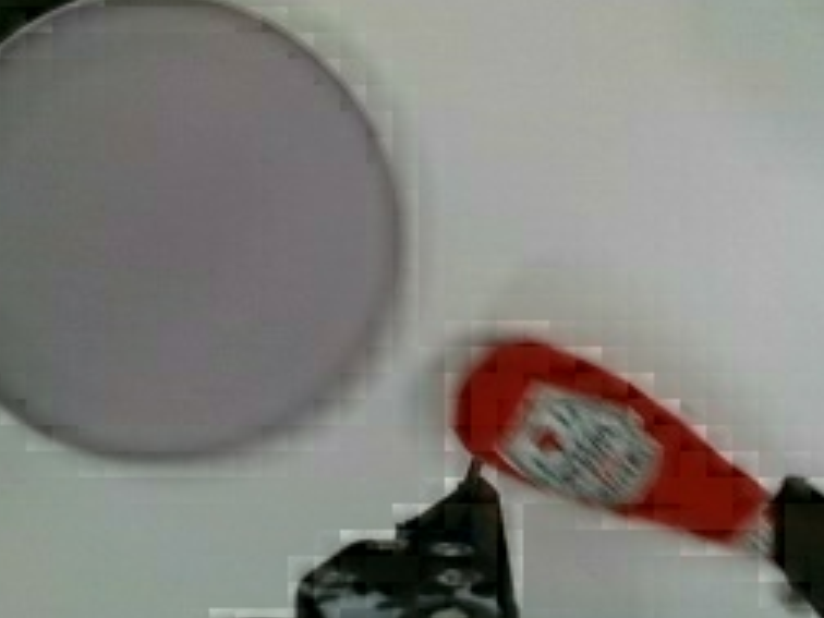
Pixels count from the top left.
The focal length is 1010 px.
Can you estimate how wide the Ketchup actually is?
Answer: 0.064 m
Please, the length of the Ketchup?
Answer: 0.164 m
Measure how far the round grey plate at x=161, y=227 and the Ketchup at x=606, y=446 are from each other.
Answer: 0.249 m
